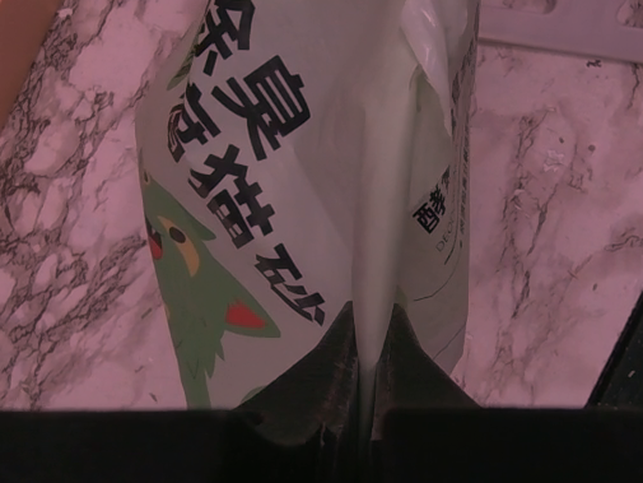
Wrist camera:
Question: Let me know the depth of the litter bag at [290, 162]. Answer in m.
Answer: 0.161 metres

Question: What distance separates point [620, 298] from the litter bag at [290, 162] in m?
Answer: 0.261 metres

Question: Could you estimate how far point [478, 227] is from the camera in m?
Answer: 0.334 metres

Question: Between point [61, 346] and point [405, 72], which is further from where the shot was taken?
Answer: point [61, 346]

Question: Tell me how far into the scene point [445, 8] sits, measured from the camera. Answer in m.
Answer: 0.114 metres

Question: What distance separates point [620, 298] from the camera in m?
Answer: 0.323 metres

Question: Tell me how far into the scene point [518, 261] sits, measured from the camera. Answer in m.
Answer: 0.331 metres

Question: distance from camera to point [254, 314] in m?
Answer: 0.199 metres

